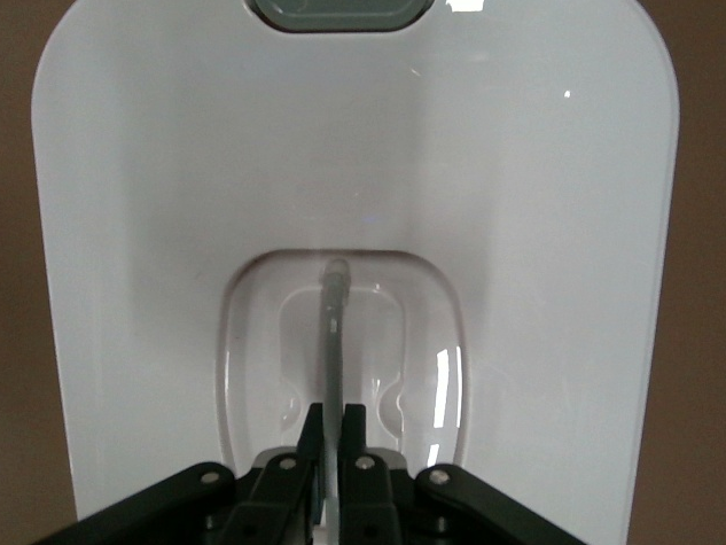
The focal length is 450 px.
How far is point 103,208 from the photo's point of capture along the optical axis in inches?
7.01

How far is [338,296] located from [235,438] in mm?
80

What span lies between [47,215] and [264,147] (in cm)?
9.4

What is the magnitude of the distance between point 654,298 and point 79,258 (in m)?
0.23

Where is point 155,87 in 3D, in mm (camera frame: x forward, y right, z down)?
(168, -79, -70)

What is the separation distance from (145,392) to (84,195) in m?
0.09

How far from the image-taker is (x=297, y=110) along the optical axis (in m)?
0.17

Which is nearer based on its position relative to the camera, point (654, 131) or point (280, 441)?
point (654, 131)

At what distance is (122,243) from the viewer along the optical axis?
180 millimetres

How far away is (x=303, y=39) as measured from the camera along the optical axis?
0.528 ft

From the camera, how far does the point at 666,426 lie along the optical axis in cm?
19.6

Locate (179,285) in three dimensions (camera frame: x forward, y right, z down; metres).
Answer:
(0.183, -0.076, 0.005)

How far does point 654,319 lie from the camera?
0.18 meters

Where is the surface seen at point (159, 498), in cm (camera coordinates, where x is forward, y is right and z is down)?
(10.2, -4.7, 5.2)

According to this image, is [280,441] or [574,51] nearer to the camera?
[574,51]

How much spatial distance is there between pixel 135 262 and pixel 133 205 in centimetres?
2.3

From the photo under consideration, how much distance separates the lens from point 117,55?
165 millimetres

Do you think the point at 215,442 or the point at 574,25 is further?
the point at 215,442

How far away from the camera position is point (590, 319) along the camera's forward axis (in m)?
0.17

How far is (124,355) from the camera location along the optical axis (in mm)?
185

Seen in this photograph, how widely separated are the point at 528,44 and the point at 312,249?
10.8 cm
